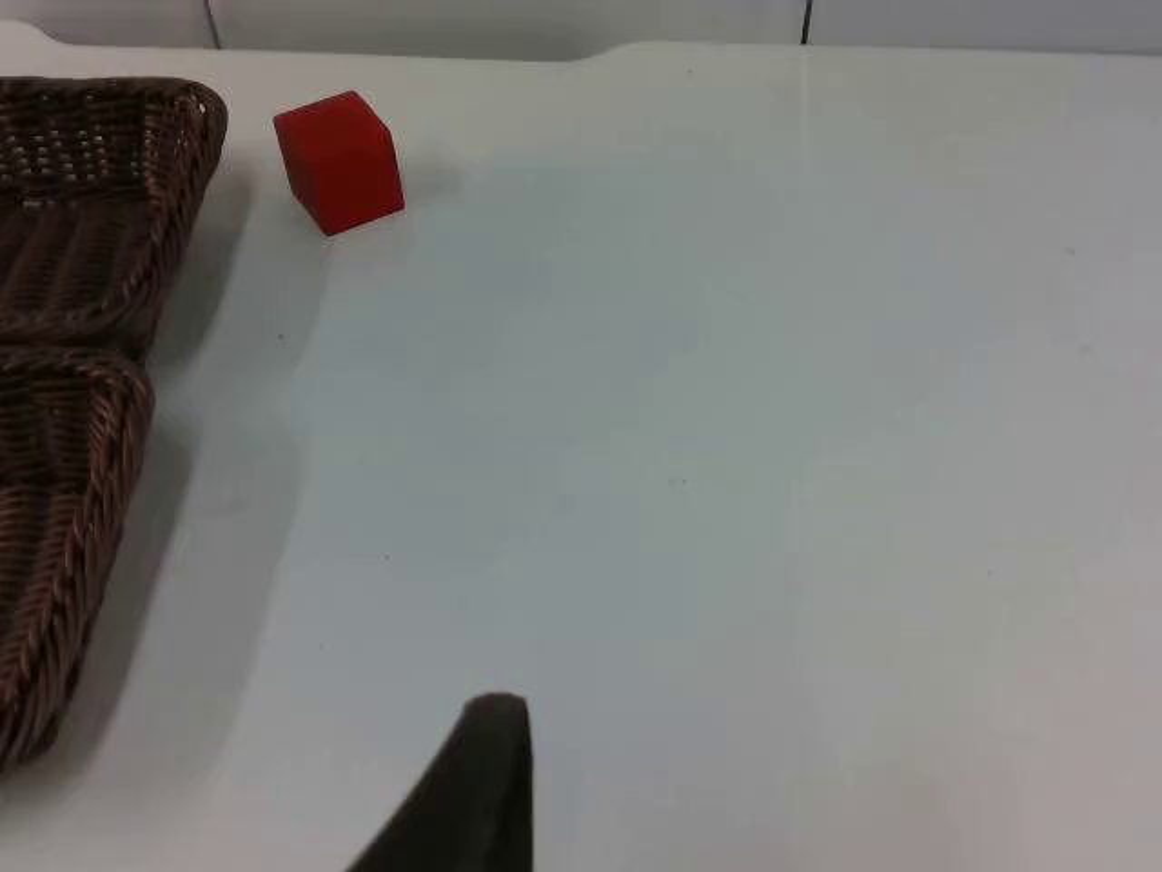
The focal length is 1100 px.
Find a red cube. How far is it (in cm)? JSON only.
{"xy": [338, 160], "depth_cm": 57.9}
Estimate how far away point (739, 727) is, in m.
0.41
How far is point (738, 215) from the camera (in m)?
0.62
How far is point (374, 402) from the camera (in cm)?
52.8
